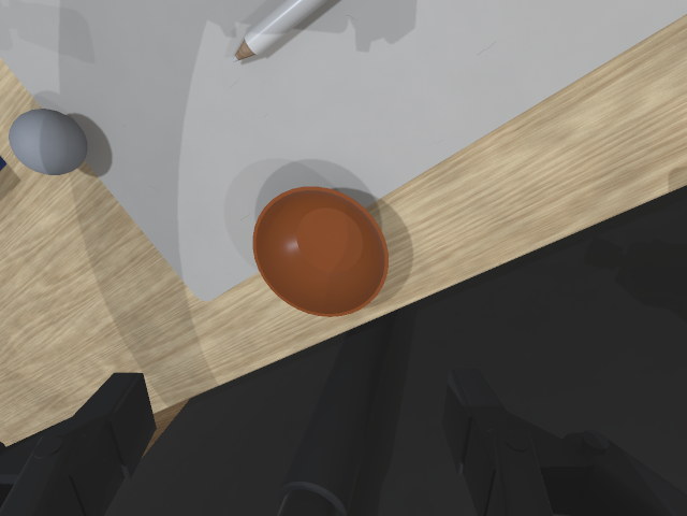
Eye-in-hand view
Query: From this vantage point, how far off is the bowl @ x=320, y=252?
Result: 14.5 inches
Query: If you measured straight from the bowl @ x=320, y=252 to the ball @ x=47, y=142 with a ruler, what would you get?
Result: 9.6 inches
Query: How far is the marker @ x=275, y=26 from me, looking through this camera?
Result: 11.4 inches
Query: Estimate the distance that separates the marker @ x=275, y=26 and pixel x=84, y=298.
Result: 15.1 inches
